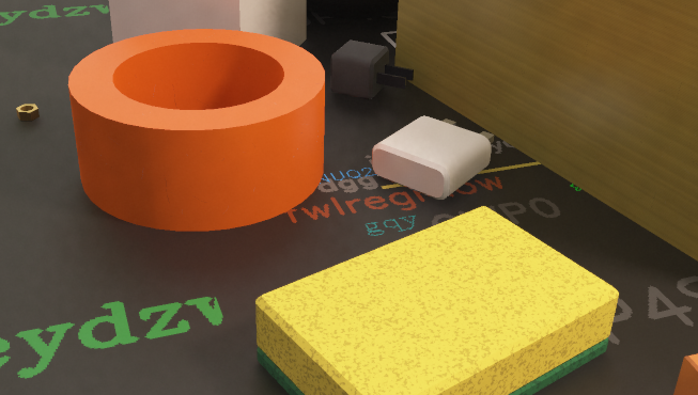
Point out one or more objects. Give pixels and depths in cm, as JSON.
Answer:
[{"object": "nut", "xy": [28, 112], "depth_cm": 46.4}, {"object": "charger", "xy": [432, 156], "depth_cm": 40.9}, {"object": "plug", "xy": [365, 70], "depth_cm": 49.1}]

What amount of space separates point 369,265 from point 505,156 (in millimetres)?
156

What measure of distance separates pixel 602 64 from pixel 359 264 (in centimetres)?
15.4

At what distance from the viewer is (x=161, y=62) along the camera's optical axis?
17.19 inches

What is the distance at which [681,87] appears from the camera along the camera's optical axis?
359 millimetres

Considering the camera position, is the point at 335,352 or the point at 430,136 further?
the point at 430,136

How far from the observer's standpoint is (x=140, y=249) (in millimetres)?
371

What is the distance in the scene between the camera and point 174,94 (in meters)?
0.45

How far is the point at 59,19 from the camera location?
59.3 centimetres

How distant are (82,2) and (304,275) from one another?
35.2 centimetres

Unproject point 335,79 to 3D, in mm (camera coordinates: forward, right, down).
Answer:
(501, -8, -66)

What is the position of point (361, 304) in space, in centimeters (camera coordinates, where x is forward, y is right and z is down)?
(29.9, 0.4, 3.6)

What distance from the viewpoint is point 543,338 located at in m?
0.29

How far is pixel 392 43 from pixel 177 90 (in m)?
0.18

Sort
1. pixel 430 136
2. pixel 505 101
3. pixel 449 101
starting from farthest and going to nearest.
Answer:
pixel 449 101, pixel 505 101, pixel 430 136

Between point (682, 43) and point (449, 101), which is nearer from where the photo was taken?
point (682, 43)

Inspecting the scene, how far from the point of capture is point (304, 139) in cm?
39.1

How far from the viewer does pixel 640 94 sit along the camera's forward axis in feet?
1.24
